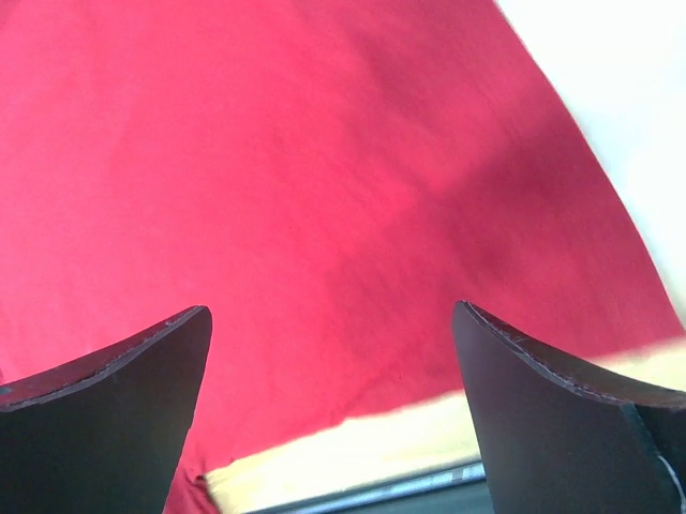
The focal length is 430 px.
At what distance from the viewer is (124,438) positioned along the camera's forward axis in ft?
0.30

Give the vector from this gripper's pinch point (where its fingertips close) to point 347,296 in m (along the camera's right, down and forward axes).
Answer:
(0.007, 0.002, 0.104)

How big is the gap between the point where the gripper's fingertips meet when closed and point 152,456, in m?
0.07

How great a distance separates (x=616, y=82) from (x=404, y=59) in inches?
3.50

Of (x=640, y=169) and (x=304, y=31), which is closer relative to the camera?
(x=640, y=169)

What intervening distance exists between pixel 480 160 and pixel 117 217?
26.3 centimetres

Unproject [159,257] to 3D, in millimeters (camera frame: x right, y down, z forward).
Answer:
(-137, -2, 311)

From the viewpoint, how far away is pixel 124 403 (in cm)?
9.2

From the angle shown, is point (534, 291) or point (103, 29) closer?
point (534, 291)

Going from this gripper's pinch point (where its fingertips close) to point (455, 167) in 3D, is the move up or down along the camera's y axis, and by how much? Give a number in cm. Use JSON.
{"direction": "up", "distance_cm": 6.4}

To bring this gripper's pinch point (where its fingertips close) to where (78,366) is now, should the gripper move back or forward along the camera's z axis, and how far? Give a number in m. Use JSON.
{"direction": "back", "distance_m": 0.059}

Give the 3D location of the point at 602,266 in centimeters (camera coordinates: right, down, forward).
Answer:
(11.7, 0.3, 19.1)

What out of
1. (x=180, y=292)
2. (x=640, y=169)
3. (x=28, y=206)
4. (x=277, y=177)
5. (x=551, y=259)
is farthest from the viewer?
(x=28, y=206)

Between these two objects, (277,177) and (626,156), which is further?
(277,177)

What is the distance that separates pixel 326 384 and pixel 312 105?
0.18 metres

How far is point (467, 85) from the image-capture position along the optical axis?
0.19m

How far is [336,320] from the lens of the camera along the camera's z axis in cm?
26.3

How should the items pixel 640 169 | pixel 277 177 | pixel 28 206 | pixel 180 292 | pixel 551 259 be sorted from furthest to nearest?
1. pixel 28 206
2. pixel 180 292
3. pixel 277 177
4. pixel 551 259
5. pixel 640 169

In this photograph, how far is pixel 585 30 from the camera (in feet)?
0.54

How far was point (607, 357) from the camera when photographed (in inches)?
8.00

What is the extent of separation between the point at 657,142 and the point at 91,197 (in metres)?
0.35

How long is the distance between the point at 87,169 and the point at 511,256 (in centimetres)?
30.0

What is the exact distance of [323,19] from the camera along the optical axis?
0.20 metres

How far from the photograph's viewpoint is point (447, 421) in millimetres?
255

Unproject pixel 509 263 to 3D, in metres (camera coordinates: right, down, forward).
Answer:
(0.081, 0.002, 0.208)

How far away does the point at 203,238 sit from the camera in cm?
28.7

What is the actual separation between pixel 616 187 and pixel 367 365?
0.542 feet
